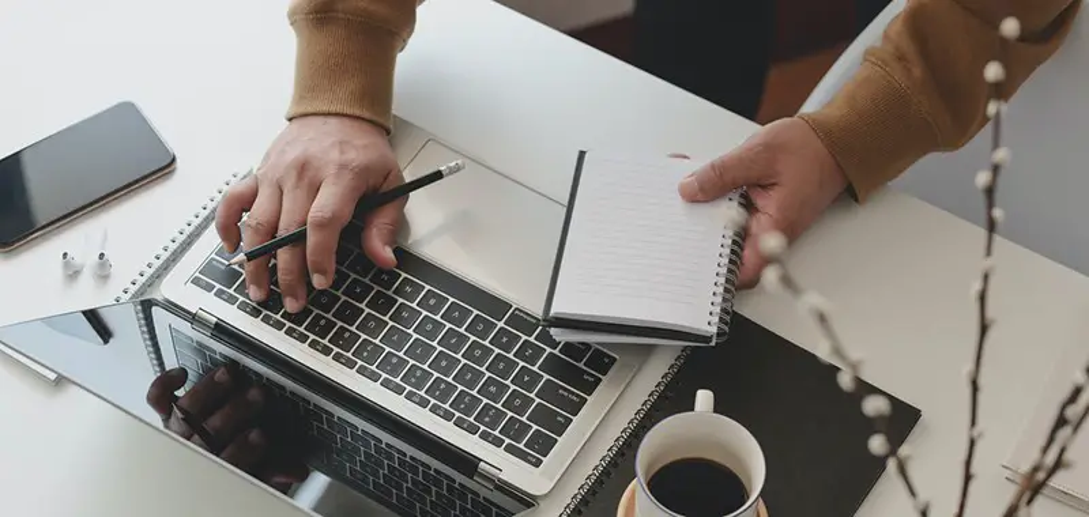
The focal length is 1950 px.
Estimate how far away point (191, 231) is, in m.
1.24
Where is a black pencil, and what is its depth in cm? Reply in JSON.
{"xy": [358, 211], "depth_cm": 123.2}
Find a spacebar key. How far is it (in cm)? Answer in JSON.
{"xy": [452, 285], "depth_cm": 121.5}
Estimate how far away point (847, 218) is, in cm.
126.7
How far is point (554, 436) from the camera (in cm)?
115.2
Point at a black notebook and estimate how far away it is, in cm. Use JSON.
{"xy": [641, 256], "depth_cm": 120.2}
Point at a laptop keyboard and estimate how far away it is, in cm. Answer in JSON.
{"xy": [434, 346], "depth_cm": 118.4}
